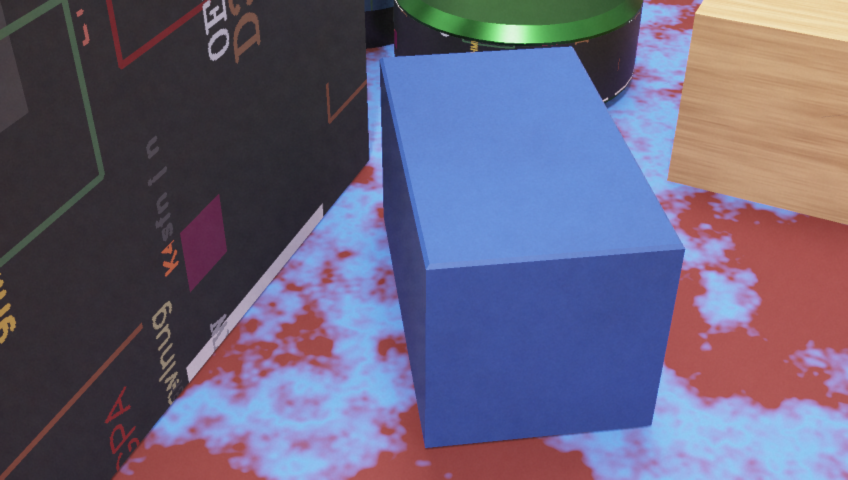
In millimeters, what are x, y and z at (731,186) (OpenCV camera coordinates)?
(91, -16, 307)

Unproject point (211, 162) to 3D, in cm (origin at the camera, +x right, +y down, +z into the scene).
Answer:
(-4.7, -1.7, 23.1)

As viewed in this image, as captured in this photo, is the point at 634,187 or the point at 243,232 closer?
the point at 634,187

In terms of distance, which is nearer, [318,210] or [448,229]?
[448,229]

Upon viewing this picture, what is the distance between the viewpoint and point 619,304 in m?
0.211

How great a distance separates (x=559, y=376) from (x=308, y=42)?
0.353 feet

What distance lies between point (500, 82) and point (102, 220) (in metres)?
0.106

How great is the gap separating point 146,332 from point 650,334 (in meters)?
0.107

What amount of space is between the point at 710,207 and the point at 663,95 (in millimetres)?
68

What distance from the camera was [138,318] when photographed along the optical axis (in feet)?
0.712

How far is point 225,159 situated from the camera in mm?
237

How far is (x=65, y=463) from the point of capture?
20.4 centimetres

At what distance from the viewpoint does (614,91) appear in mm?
347

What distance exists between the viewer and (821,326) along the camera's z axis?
262 millimetres

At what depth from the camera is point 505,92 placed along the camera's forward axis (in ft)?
0.831

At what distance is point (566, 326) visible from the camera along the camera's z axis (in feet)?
0.696

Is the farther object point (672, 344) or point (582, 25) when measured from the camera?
point (582, 25)
